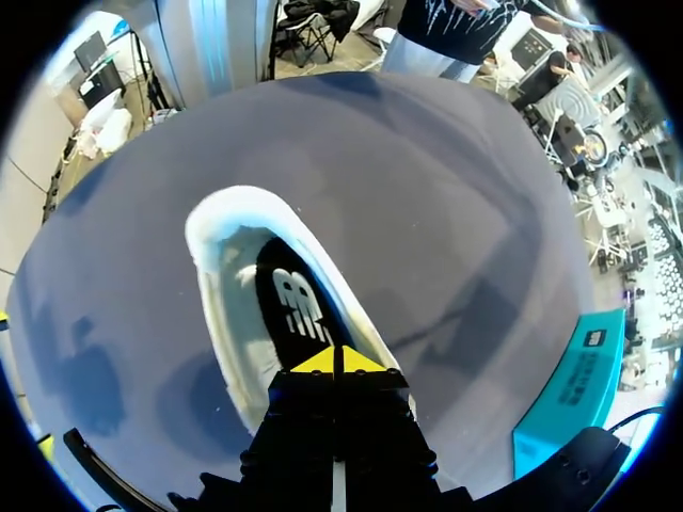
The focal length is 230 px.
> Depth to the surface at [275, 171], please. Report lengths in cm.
Approx. 21 centimeters.
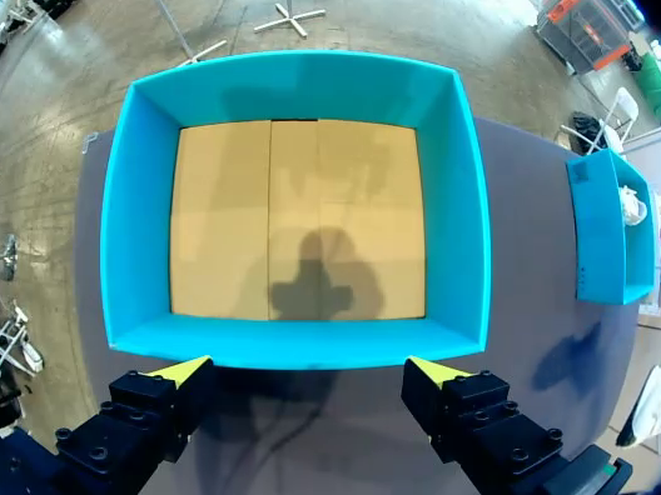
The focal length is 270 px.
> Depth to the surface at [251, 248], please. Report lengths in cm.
Approx. 33 centimeters.
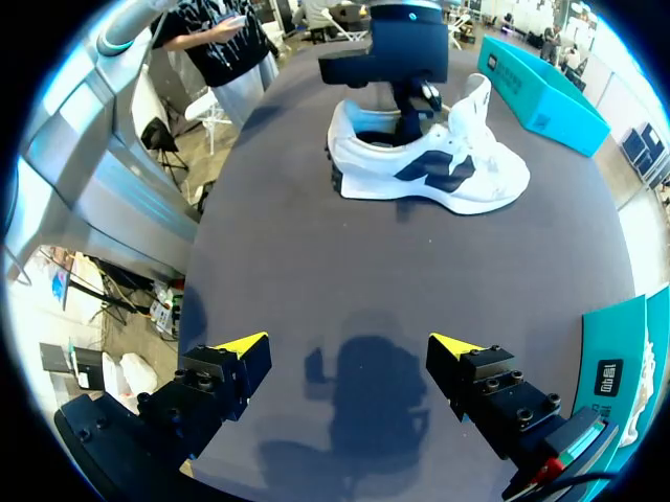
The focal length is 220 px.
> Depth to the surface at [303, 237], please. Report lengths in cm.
Approx. 28 centimeters.
